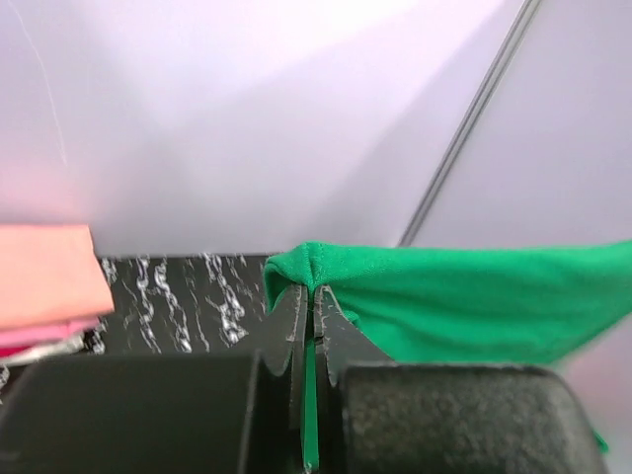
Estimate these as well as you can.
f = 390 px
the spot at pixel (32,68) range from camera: 59.9 cm
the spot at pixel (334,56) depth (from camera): 79.9 cm
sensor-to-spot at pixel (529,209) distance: 94.8 cm
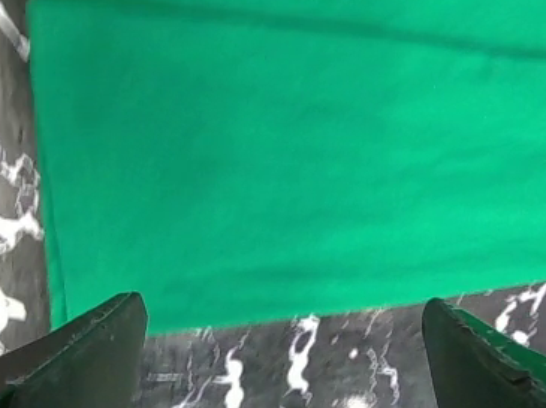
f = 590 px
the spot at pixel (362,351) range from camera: 29.7 cm
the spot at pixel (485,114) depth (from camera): 27.1 cm
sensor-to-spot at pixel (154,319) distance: 24.9 cm
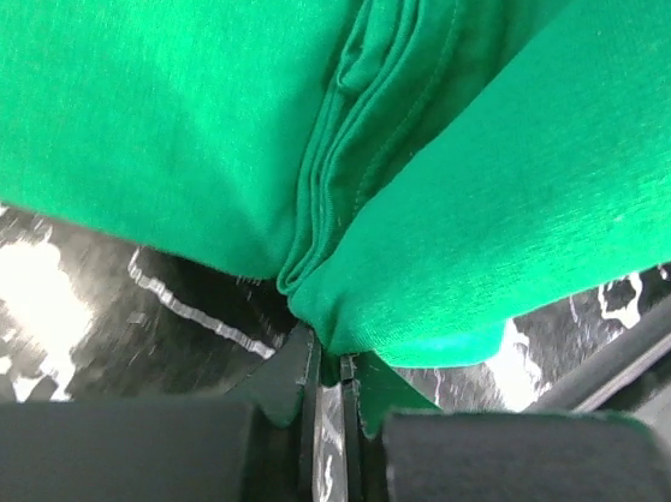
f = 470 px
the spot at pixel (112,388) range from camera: 13.5 cm
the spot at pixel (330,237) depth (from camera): 12.6 cm
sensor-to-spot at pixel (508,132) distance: 8.8 cm
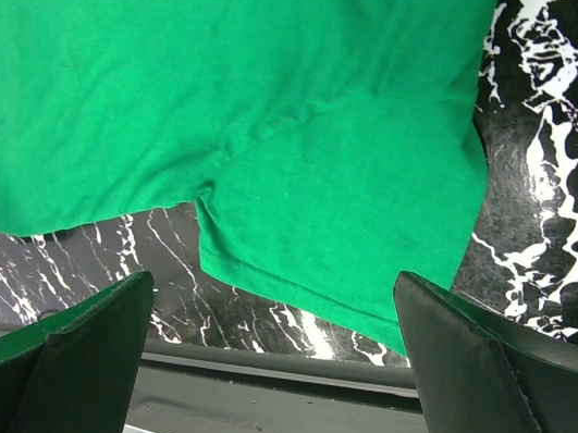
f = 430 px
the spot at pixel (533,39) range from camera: 17.4 cm
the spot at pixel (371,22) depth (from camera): 19.3 cm
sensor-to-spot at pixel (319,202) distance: 25.6 cm
